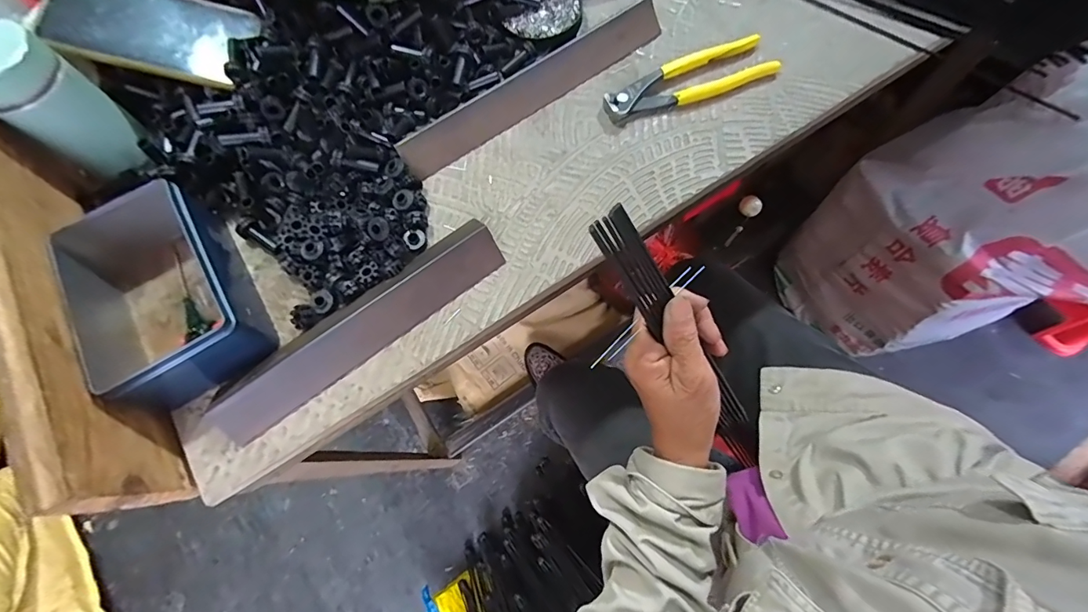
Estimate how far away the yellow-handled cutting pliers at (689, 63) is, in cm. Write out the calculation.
Opposite edges: (608, 115), (759, 37)
Physical span across the line of sight ≈ 15.7 cm
Span in the image = sqrt((759 - 608)^2 + (115 - 37)^2) = 170 px
Focal length ≈ 460 px
Distance from the camera = focal length * physical span / span in the image = 460 * 15.7 / 170 = 42.5 cm
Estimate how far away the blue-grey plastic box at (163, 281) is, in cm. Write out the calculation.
Opposite edges: (105, 203), (201, 394)
Physical span across the line of sight ≈ 16.2 cm
Span in the image = sqrt((201 - 105)^2 + (394 - 203)^2) = 214 px
Distance from the camera = focal length * physical span / span in the image = 460 * 16.2 / 214 = 34.8 cm
